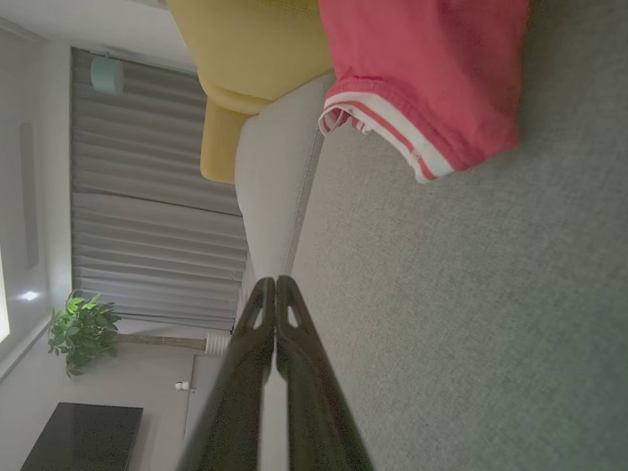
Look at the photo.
Q1. At what distance from the camera does the spot at (x=425, y=237) appear? (Unit: centimetres) Digits only.
A1. 19.2

Q2. Where along the depth axis is the spot at (x=44, y=196), counting from the camera? (Unit: centimetres) Digits only.
A2. 324.3

Q3. In this image, is the spot at (x=70, y=402) over 100 centimetres away from the camera? Return a boolean.
A3. true

Q4. How far is the spot at (x=608, y=94) away from the spot at (x=425, y=237)? (Unit: centimetres) Digits only.
A4. 9.4

Q5. Please report the distance between the lens and the spot at (x=608, y=94). (Unit: centimetres) Digits only.
A5. 12.3

Q6. Q: distance between the spot at (x=406, y=72) and the spot at (x=44, y=196)? (Unit: centimetres) Digits only.
A6. 433.0

Q7. Estimate depth: the spot at (x=581, y=357). (Unit: centimetres) Digits only.
A7. 11.6

Q8. So which is further, the spot at (x=117, y=175) or the spot at (x=406, y=72)?
A8. spot at (x=117, y=175)

